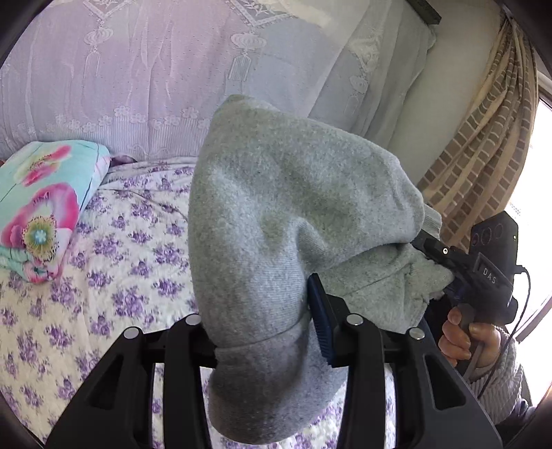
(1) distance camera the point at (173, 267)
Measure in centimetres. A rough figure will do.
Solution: 43 cm
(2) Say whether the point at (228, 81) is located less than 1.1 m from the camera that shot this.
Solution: yep
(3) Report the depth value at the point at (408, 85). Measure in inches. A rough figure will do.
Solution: 24 in
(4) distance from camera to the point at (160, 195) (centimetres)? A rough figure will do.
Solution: 52 cm
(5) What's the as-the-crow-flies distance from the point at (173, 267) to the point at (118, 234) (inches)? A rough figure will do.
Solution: 7 in
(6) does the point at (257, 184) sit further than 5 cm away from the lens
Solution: yep
